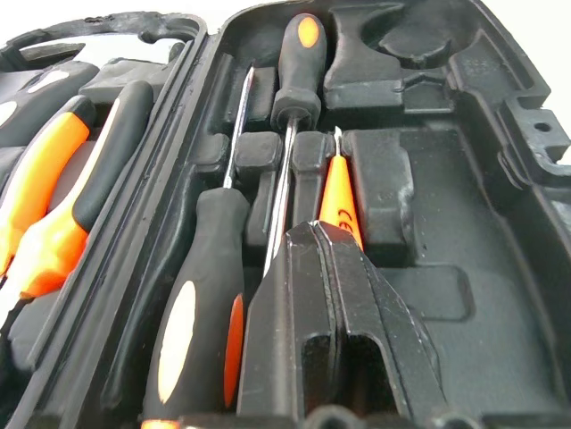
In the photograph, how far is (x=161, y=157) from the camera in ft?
0.442

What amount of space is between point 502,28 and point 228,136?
134 mm

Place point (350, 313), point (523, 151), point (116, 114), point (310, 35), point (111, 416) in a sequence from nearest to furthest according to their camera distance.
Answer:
point (350, 313)
point (111, 416)
point (523, 151)
point (116, 114)
point (310, 35)

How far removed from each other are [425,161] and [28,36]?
0.246 meters

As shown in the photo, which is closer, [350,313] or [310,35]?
[350,313]

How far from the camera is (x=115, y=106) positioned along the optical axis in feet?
0.484

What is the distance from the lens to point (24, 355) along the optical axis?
0.097 metres

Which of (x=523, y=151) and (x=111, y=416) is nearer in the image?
(x=111, y=416)

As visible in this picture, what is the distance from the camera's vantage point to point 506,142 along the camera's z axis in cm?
12.1

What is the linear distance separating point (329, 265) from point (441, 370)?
56 mm

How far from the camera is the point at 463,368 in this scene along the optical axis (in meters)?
0.097

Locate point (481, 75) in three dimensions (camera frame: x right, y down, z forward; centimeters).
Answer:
(8.3, -5.9, 14.6)

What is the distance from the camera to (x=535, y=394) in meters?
0.091

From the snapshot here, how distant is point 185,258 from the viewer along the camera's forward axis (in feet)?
0.380

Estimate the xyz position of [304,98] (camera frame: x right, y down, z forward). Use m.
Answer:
(0.009, -0.050, 0.149)

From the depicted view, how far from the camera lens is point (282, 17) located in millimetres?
202

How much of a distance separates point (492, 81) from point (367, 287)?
0.411 feet

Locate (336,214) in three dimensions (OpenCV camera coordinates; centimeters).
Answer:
(1.7, -0.1, 11.4)

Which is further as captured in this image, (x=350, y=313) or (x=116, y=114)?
(x=116, y=114)

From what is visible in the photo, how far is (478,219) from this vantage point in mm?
123

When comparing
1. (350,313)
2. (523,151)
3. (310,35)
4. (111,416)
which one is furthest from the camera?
(310,35)

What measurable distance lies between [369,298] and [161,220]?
0.081 metres

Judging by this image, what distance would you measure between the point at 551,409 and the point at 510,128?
87mm
